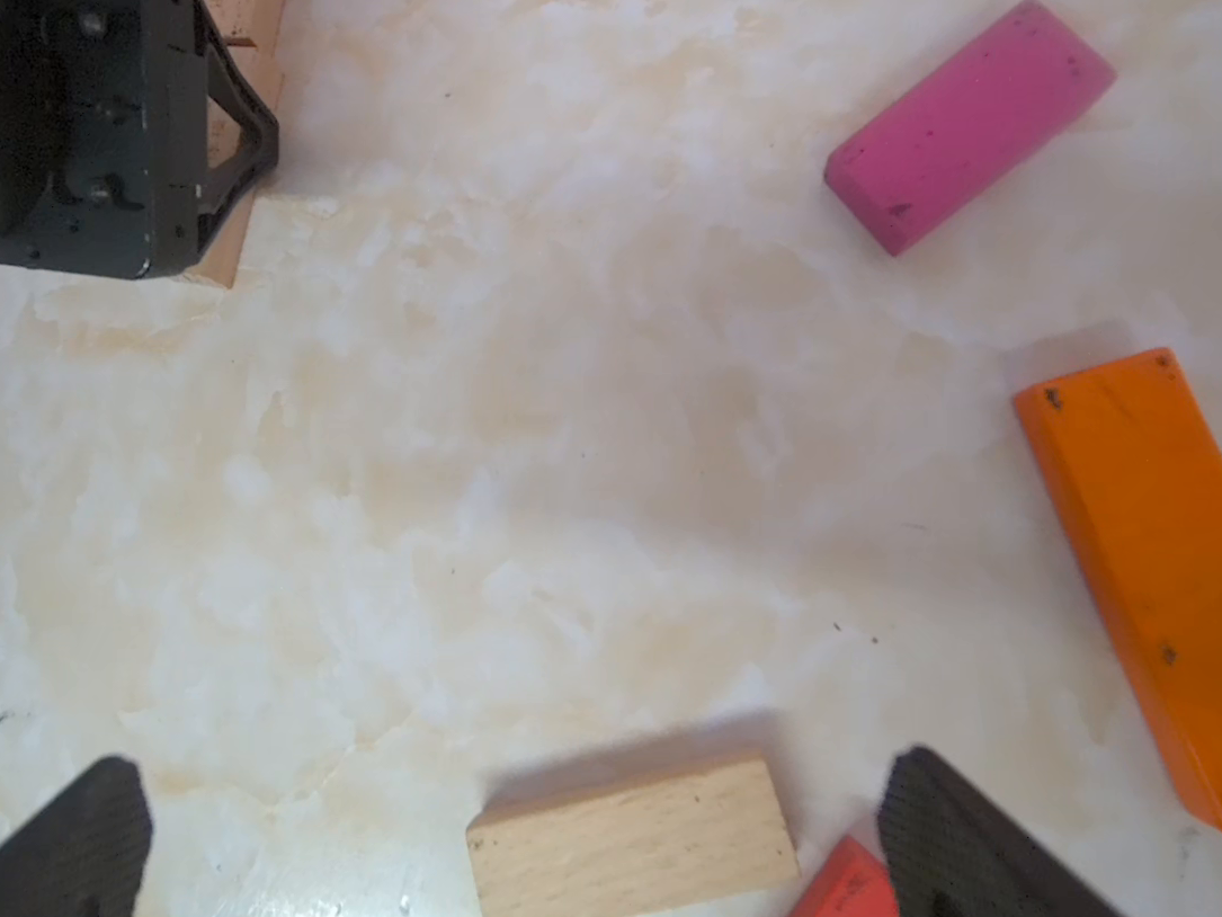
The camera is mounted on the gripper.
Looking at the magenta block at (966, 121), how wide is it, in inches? Approx. 1.2 inches.
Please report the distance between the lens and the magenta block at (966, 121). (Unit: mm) Approx. 188 millimetres.
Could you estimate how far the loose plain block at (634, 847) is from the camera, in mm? Approx. 180 millimetres.
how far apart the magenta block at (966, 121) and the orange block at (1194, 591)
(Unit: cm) Approx. 11.0 centimetres.
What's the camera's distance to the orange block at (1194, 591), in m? Approx. 0.160 metres.
